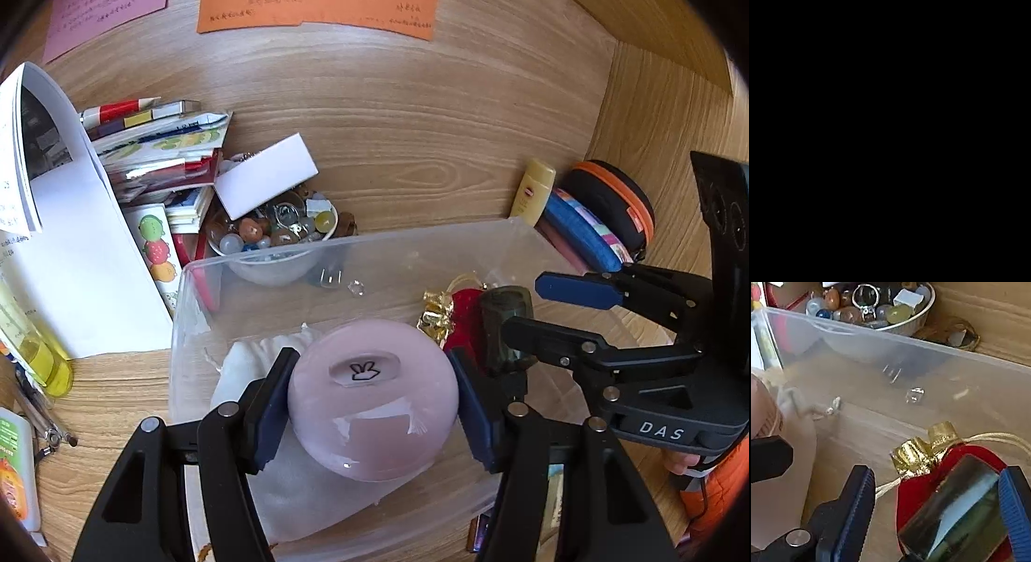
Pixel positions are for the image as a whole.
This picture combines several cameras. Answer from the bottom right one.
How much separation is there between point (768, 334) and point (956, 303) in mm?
168

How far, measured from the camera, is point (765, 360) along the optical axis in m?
0.29

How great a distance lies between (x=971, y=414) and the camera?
0.662 ft

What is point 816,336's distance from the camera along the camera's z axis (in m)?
0.22

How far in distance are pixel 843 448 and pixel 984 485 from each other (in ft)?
0.39

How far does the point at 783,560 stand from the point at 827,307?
21.8cm

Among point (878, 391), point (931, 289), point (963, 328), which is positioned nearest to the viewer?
point (878, 391)

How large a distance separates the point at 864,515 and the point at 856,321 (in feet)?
0.57

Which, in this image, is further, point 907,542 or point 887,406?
point 887,406

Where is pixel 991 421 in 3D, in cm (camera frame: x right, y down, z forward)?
(6.1, 0.0, 19.7)

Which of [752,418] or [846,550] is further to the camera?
[752,418]

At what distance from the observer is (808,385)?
0.888 feet

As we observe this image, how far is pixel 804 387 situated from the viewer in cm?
27.1

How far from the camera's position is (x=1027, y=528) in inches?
3.15

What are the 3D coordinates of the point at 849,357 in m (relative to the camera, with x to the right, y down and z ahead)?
(-0.028, -0.043, 0.218)

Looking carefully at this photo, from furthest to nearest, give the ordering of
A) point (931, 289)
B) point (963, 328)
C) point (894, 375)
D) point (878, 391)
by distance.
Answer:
point (963, 328) > point (931, 289) > point (878, 391) > point (894, 375)

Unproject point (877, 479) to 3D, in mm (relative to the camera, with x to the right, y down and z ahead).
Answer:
(-9, 37, 208)

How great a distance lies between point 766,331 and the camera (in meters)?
0.25

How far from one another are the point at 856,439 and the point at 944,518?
0.363 feet

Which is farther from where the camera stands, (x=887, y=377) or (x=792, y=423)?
(x=887, y=377)

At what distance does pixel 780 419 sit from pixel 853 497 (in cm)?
7.4

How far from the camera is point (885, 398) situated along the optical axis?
0.776 feet

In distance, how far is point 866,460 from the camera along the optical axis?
0.22m
